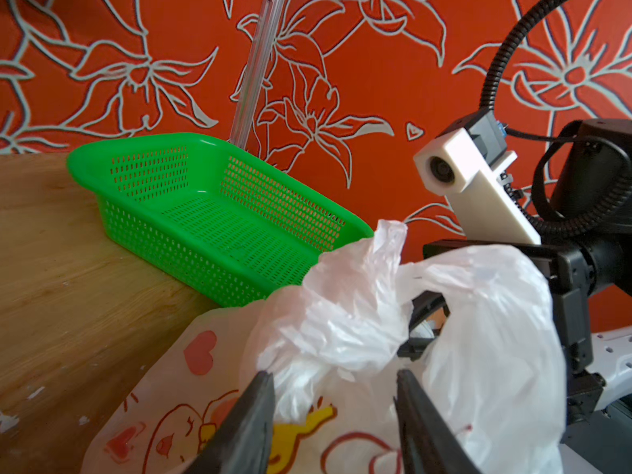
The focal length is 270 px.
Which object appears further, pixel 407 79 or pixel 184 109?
pixel 184 109

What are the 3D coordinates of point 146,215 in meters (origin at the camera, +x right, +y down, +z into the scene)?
(-0.173, -0.022, 0.294)

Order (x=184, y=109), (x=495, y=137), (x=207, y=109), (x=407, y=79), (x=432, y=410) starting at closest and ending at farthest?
(x=432, y=410)
(x=495, y=137)
(x=407, y=79)
(x=184, y=109)
(x=207, y=109)

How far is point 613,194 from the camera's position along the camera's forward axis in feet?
0.502

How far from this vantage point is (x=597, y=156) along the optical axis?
0.514 feet

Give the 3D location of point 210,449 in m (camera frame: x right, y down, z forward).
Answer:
(-0.024, 0.045, 0.065)

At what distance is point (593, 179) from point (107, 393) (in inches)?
15.72

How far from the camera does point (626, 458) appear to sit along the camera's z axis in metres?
0.405

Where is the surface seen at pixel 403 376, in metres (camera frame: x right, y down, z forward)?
(0.029, 0.043, 0.087)

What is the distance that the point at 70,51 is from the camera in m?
0.432

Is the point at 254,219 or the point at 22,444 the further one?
the point at 254,219

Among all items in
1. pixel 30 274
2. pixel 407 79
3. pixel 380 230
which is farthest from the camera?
pixel 407 79

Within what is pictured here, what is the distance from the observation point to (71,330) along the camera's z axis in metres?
0.275

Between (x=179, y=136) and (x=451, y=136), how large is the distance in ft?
1.441

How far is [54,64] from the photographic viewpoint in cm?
42.6

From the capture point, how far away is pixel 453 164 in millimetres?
155

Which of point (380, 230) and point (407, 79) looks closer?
point (380, 230)

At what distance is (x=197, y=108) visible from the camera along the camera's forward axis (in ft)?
2.146

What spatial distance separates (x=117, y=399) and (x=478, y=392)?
28.1 cm

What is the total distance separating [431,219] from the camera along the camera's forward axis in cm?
61.7

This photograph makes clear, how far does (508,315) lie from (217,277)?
280mm

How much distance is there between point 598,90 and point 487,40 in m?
0.206

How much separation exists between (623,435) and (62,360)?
0.817 meters
